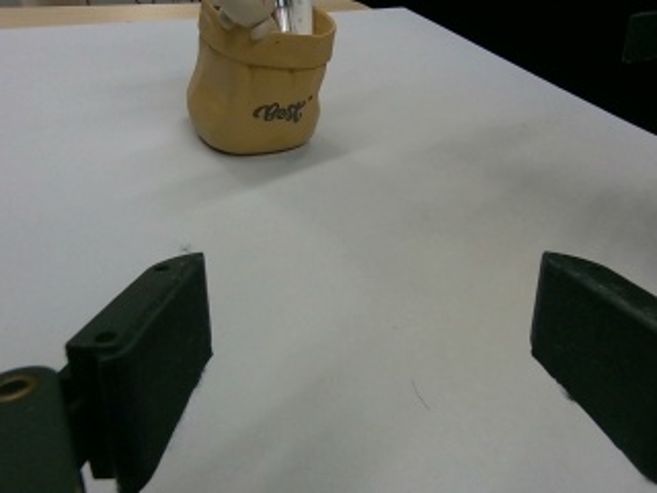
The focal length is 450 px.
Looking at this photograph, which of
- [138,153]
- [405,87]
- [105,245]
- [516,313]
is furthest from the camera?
[405,87]

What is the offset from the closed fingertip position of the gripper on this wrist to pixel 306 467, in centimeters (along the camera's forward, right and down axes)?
(4.2, -1.9, 6.9)

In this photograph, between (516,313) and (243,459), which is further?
(516,313)

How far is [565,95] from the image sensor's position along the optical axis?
522mm

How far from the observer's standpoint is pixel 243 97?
0.826 ft

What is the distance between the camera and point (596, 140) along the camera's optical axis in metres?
0.437

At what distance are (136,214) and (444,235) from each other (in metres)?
0.172

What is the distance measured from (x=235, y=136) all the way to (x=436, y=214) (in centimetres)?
13.3

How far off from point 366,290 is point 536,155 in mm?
249

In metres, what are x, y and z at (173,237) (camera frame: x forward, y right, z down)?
(0.220, -0.076, -0.005)

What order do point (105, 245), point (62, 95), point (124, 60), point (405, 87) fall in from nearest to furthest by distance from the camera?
point (105, 245) < point (62, 95) < point (124, 60) < point (405, 87)

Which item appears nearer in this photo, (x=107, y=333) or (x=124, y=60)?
(x=107, y=333)

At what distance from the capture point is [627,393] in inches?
2.87

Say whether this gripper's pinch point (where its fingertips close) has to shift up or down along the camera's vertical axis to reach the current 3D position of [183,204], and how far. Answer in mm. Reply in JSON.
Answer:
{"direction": "up", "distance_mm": 30}

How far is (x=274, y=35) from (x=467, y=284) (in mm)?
167

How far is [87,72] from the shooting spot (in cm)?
31.6

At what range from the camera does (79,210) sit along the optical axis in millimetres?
219

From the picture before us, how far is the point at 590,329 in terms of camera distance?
8.0 centimetres

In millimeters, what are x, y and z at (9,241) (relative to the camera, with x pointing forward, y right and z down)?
(197, -140, -2)

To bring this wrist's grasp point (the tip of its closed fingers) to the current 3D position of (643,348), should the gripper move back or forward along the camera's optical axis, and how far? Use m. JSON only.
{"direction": "back", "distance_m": 0.044}

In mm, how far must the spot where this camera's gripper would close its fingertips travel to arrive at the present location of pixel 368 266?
122

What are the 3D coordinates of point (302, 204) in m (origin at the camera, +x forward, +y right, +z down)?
(0.261, -0.015, -0.025)

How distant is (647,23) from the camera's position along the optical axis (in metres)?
0.237

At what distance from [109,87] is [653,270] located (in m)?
0.389

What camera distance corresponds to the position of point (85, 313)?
0.180m

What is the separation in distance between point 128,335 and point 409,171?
27.0 cm

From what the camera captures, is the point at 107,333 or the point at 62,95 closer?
the point at 107,333
